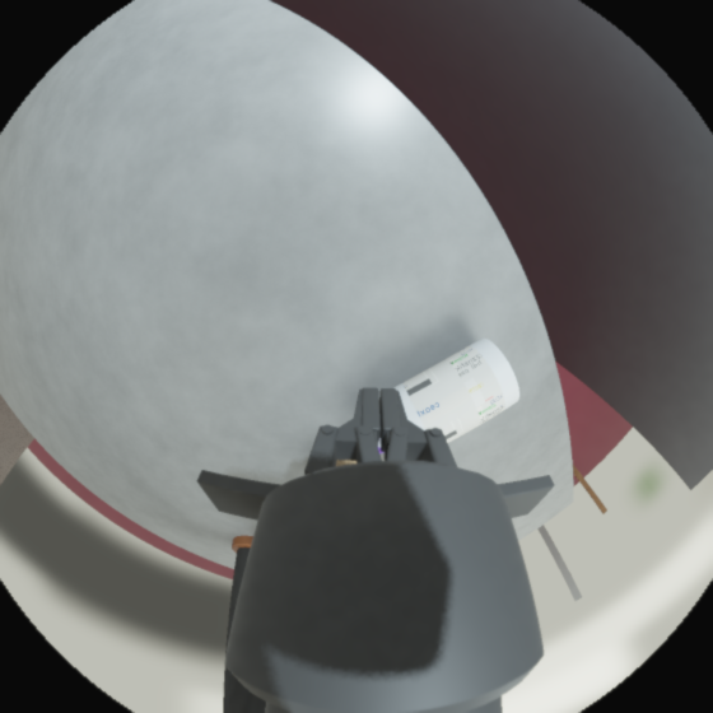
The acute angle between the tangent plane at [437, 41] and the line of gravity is 0°.
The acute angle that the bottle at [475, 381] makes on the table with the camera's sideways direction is 29°.
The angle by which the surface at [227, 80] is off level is 0°.
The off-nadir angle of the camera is 28°.
